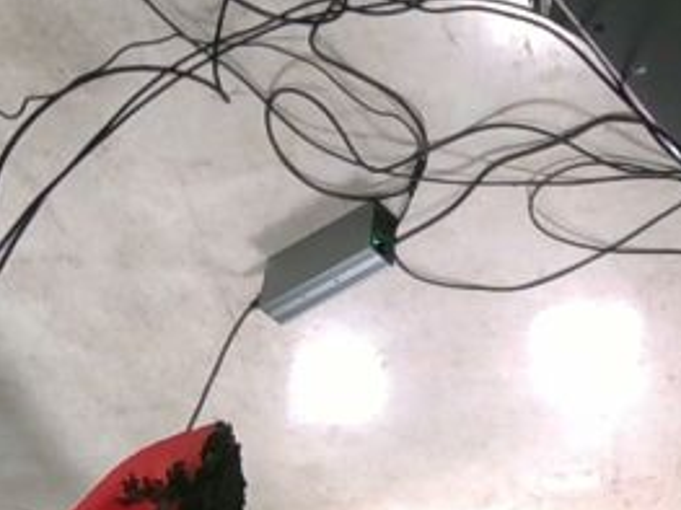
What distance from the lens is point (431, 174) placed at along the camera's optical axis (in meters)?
1.392

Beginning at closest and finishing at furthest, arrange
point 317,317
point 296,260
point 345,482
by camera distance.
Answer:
point 296,260, point 317,317, point 345,482

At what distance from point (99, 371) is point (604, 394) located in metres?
0.838

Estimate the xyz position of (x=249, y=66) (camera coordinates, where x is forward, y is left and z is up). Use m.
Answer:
(1.296, 0.108, 0.235)

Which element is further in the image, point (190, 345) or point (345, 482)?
point (345, 482)

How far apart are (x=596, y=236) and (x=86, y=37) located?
2.390 feet

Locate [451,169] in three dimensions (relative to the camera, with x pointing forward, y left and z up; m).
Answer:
(1.381, -0.153, 0.117)

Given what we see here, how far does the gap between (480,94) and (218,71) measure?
326mm

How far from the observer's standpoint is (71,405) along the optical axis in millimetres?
1822

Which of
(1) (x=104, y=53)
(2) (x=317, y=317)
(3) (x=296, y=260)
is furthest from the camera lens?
(2) (x=317, y=317)

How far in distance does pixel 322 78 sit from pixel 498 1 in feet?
0.813

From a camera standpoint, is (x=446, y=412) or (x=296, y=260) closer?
(x=296, y=260)

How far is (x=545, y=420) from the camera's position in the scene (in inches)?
69.27

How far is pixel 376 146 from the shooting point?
1367mm

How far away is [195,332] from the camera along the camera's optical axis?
1666 mm

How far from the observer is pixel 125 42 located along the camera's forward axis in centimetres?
128.8

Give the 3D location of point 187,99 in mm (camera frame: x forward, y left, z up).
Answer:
(1344, 188, 198)

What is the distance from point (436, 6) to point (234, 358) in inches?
29.10

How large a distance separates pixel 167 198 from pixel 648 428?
3.033ft

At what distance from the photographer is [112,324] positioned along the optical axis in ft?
5.468

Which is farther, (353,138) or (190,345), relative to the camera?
(190,345)

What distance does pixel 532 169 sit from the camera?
136.7cm

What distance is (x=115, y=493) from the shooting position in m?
0.086
